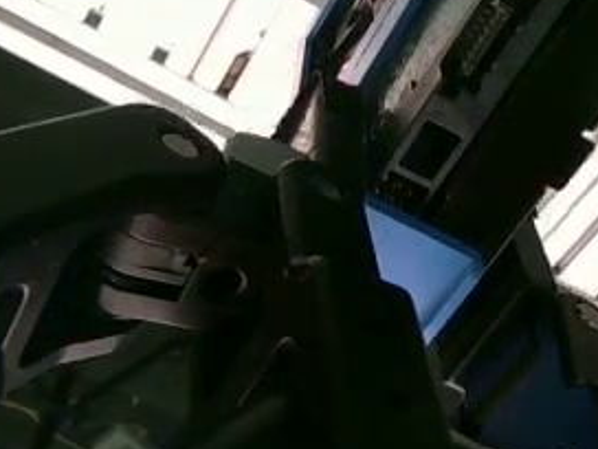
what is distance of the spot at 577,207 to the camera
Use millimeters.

530 mm

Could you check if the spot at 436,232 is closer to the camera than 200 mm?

yep

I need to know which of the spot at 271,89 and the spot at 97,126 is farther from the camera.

the spot at 271,89

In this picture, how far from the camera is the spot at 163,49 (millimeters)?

493 mm

